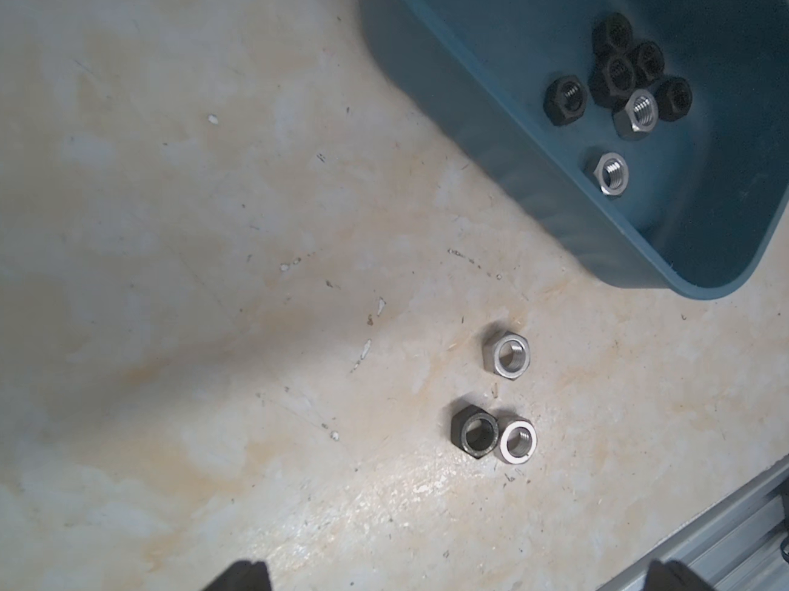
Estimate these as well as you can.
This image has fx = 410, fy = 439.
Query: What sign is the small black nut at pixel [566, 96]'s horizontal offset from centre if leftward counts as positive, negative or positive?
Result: negative
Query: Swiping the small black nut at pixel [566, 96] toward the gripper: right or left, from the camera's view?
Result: left
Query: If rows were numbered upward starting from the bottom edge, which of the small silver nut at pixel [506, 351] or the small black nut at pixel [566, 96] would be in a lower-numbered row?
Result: the small silver nut
